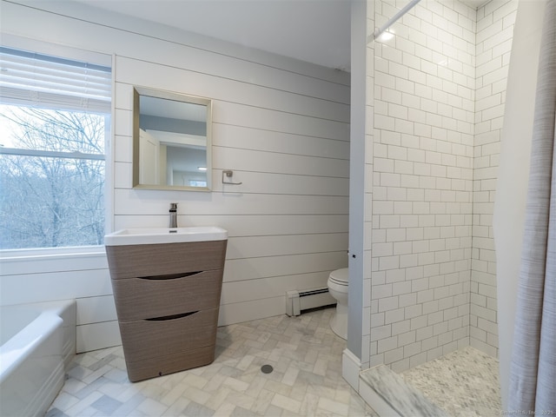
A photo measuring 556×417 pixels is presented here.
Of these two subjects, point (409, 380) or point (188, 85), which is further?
point (188, 85)

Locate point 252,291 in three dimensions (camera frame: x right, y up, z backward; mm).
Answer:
(-227, -736, -2127)

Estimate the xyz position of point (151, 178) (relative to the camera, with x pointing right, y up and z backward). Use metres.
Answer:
(-0.94, 0.22, -1.79)

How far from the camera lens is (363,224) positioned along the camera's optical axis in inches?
52.6

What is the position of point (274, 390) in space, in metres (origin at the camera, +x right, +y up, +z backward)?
(-0.02, -1.02, -1.34)

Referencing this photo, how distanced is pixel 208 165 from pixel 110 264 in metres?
0.97

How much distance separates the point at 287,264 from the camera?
88.6 inches

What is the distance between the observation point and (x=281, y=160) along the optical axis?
2.19 metres

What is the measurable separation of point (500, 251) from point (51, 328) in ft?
6.55

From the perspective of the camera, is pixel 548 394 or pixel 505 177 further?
pixel 505 177

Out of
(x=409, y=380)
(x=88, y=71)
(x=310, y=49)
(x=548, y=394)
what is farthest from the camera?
(x=310, y=49)

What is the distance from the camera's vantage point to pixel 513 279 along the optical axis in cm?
69

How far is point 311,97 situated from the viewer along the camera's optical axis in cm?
230

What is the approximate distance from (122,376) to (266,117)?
2.11 meters

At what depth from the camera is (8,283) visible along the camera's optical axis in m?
1.49

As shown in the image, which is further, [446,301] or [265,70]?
[265,70]

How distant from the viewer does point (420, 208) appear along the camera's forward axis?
4.94ft

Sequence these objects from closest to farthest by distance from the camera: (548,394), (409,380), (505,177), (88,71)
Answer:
(548,394), (505,177), (409,380), (88,71)

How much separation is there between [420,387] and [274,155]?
1.89 meters

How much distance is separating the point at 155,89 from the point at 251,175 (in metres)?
0.95

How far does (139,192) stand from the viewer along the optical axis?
1762mm

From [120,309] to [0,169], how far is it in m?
1.23

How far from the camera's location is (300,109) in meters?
2.26
